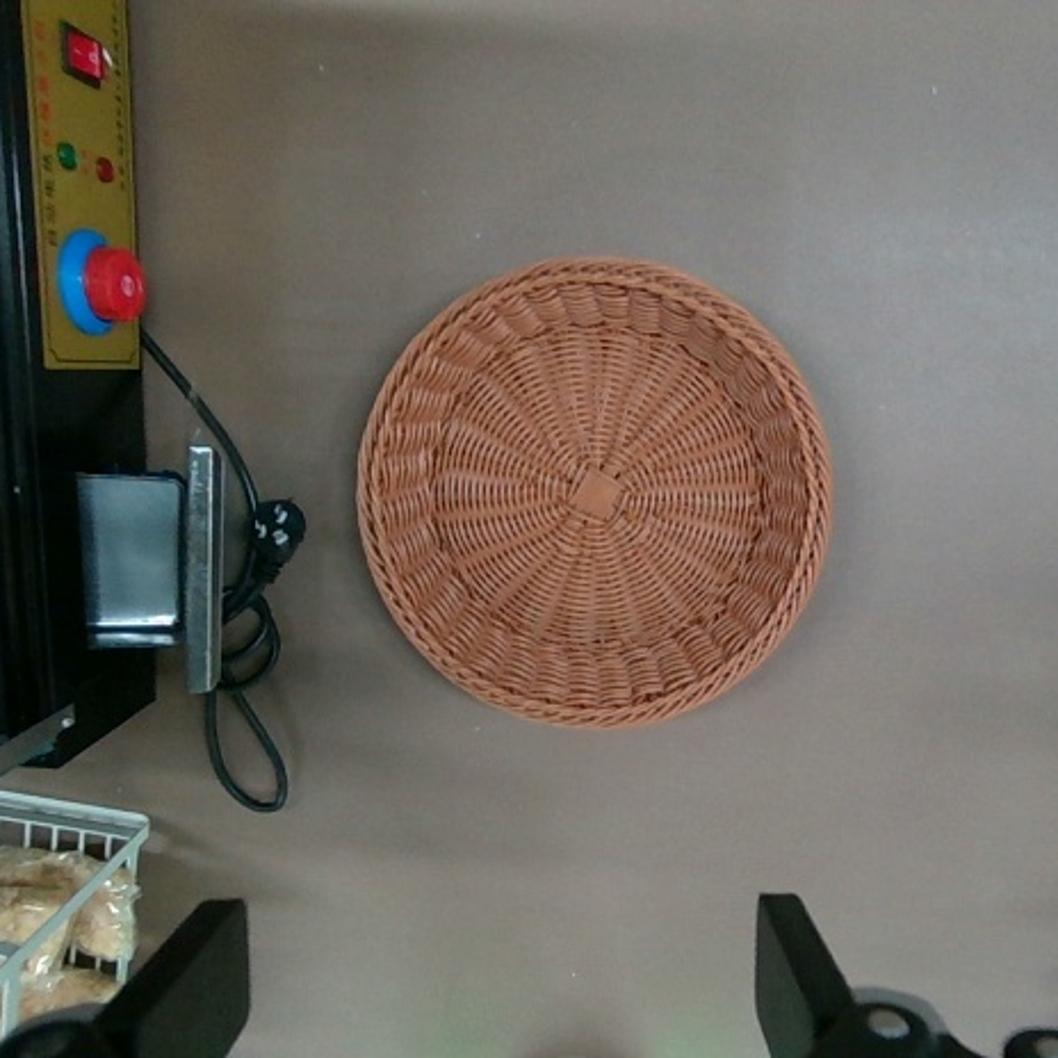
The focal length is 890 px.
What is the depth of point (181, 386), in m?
0.579
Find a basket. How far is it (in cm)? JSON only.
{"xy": [593, 457], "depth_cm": 57.9}
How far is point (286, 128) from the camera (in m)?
0.549
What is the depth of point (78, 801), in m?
0.643
